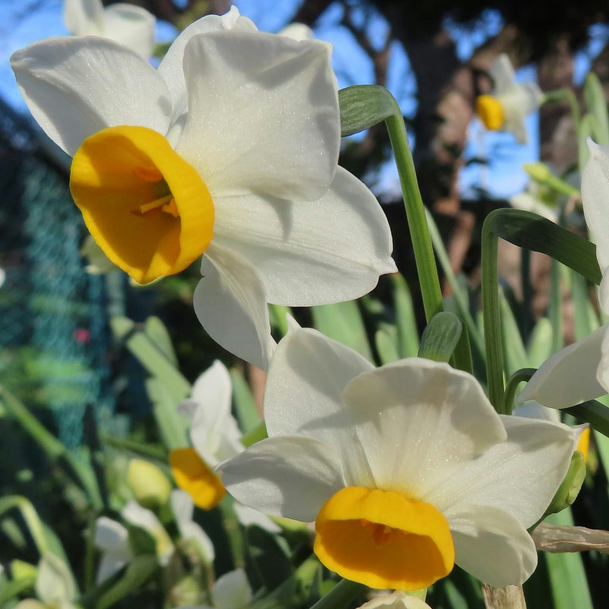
how wide would u say the white daffodil in background at pixel x=215, y=168 is
Measure in inches.
The white daffodil in background at pixel x=215, y=168: about 1.9 inches.

What does the flower bud at pixel x=148, y=484 measure across? Measure in inches.
It's about 0.3 inches across.

Do you know how wide the white petal at pixel x=310, y=242 is? Measure in inches.
Something like 0.7 inches.

Report the depth value at the flower bud at pixel x=148, y=484. Measure in inches.
It's about 7.8 inches away.

